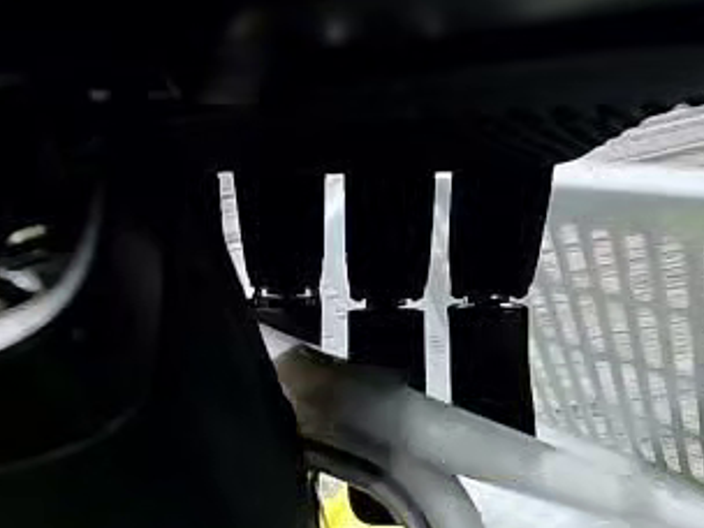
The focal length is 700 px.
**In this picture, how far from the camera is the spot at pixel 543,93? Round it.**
roughly 0.06 m

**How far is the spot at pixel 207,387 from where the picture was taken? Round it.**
roughly 0.06 m

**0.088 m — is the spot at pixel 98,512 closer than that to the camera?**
yep

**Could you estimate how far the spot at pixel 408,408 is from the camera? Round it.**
roughly 0.10 m

